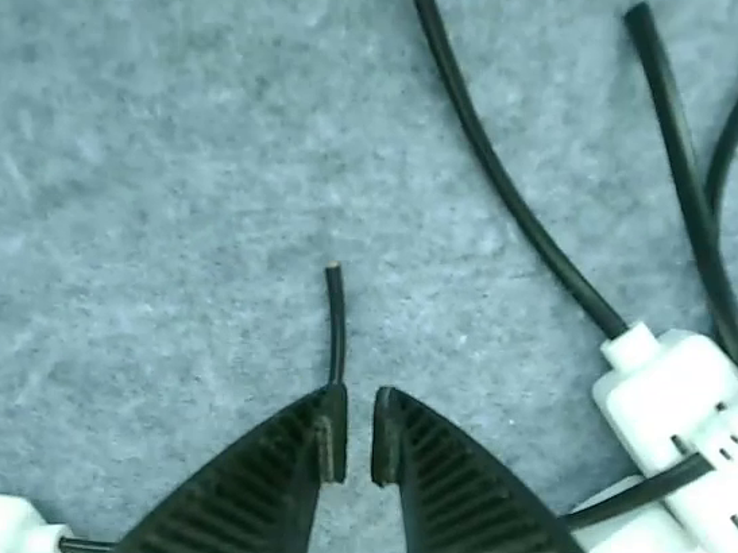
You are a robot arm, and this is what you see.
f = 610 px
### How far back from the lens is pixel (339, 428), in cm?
I'd estimate 11.3cm.

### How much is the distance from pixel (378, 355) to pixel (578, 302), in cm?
Roughly 5.2cm in a straight line.

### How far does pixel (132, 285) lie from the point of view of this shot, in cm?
Roughly 15.4cm.

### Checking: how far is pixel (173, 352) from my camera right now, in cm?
Approximately 15.9cm.

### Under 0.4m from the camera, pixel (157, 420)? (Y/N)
Y

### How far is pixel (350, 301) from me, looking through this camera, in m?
Depth: 0.152m.

